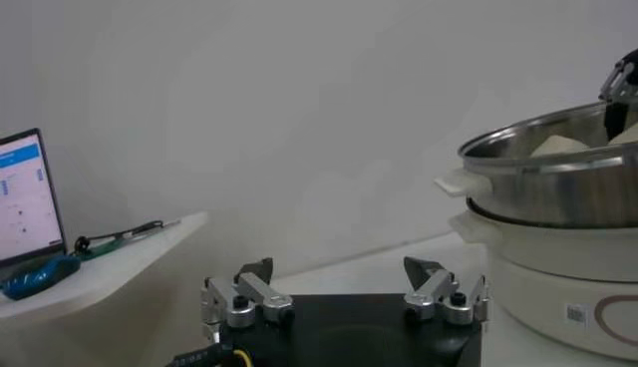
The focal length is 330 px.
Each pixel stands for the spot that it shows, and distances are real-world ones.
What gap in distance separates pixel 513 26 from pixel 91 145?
3.066 feet

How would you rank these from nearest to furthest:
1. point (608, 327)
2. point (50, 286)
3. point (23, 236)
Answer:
1. point (608, 327)
2. point (50, 286)
3. point (23, 236)

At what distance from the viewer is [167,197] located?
752 mm

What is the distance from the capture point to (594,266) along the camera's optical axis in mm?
301

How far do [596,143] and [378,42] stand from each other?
1.346 feet

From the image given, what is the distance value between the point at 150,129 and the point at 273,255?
39.6 cm

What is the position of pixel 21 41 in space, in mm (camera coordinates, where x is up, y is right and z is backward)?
(313, -650, -703)

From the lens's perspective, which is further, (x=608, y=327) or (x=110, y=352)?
(x=110, y=352)

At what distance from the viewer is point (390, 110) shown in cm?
68.2

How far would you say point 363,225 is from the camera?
2.422 ft

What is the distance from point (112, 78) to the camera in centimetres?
70.5

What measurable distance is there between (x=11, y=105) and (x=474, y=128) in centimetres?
102.2

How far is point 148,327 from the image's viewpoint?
82.3cm

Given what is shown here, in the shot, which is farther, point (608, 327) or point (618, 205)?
point (608, 327)

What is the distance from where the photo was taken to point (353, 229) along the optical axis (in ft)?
2.433

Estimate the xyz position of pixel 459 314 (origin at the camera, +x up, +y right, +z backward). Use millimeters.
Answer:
(-59, 63, -150)

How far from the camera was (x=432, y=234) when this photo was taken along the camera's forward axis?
2.408 feet

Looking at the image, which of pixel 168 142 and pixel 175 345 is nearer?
pixel 168 142

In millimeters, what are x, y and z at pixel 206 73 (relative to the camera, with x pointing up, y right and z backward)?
(239, -244, -690)

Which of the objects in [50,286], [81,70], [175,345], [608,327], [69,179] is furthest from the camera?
[175,345]

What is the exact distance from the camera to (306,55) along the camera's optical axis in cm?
67.1

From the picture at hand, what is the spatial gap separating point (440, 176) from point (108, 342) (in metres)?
0.923

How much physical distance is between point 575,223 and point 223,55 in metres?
0.659
